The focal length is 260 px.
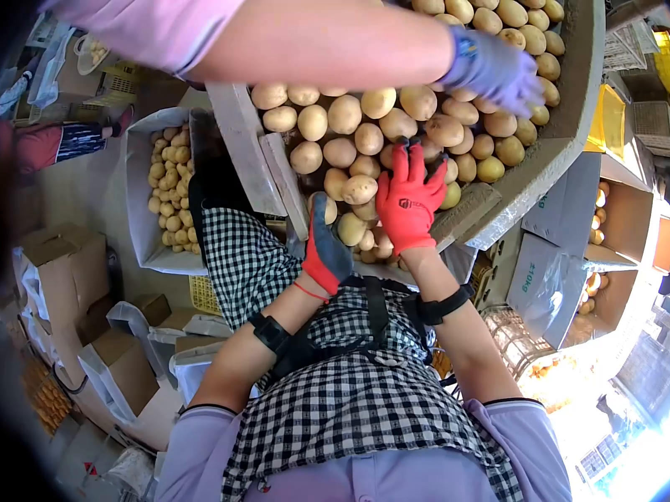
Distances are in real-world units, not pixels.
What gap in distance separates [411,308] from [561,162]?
34.4 cm

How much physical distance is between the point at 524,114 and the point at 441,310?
286 mm

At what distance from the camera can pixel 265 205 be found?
0.327 m

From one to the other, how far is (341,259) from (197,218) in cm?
30.6

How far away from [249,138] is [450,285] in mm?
334

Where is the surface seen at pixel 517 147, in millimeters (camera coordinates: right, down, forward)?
(294, -168, 314)

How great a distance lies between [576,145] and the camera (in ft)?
0.796

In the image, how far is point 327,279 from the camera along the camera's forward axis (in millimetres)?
376

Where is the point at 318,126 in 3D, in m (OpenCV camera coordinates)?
(-0.026, -0.180, 0.342)

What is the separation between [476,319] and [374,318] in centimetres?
16.2

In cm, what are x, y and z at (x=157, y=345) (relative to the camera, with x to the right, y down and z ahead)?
(-106.0, 56.4, 117.4)

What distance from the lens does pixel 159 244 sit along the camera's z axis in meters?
0.765

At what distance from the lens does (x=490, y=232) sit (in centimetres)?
33.8

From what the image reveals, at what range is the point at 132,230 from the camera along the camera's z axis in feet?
2.080

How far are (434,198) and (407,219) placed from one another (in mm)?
55

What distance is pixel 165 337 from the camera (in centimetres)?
114.9

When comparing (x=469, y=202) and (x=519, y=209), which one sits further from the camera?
(x=469, y=202)

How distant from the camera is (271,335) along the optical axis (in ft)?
1.100

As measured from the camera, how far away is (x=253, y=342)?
0.330m
